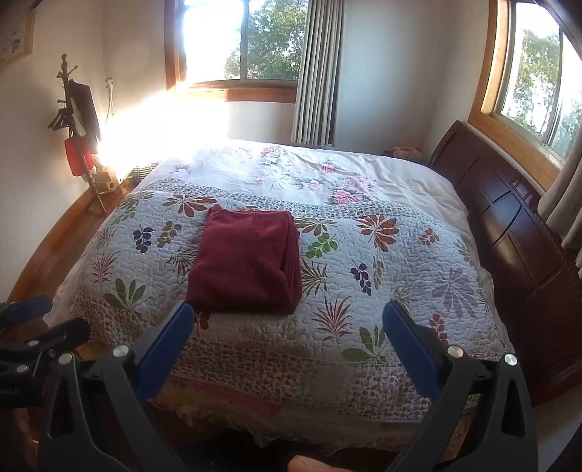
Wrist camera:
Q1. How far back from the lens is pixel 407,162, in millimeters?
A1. 1319 mm.

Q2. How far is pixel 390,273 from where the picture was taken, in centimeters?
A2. 63.9 cm.

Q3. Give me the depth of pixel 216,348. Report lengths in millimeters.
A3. 452 mm.

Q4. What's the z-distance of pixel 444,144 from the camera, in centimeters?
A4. 140.9 cm.

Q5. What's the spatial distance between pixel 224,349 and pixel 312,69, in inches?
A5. 79.3 in.

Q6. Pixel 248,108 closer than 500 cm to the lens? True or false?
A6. True.

